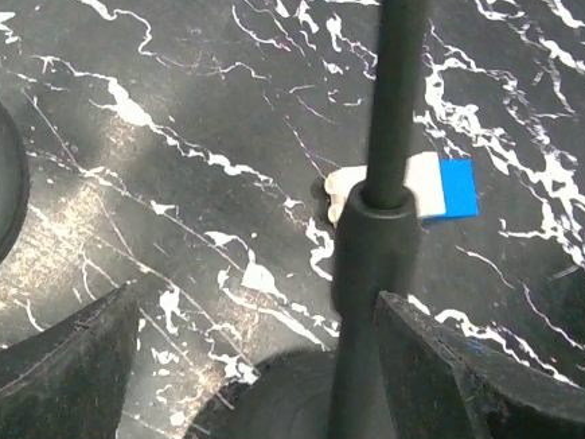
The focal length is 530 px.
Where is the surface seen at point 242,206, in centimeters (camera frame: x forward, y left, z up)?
(28.0, 2.7, 0.7)

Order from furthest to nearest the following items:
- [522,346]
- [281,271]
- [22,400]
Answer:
[522,346] > [281,271] > [22,400]

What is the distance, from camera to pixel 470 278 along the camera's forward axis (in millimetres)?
339

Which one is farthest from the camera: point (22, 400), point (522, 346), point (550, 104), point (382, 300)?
point (550, 104)

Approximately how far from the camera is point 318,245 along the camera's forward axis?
29.6 cm

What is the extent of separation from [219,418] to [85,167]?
0.139 meters

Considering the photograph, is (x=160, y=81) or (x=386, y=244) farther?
(x=160, y=81)

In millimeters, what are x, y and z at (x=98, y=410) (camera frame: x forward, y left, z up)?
(111, 42, -41)

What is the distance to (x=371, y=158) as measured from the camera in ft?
0.437

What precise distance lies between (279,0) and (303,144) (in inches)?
3.39

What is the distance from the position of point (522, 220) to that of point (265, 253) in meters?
0.191

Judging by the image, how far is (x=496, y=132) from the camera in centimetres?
36.9

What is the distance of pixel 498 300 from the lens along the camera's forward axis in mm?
346

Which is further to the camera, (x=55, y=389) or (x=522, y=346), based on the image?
(x=522, y=346)

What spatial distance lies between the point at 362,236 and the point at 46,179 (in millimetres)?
167

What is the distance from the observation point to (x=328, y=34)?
32.2cm

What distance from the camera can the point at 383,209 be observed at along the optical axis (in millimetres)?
139

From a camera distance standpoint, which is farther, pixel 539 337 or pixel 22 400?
pixel 539 337

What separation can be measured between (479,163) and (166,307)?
0.227m

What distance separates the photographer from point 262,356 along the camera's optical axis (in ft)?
0.892

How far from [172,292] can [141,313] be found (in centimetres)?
1.8

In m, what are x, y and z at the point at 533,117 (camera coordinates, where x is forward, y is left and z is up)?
(0.386, -0.171, 0.072)

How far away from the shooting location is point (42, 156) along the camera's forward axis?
9.48 inches
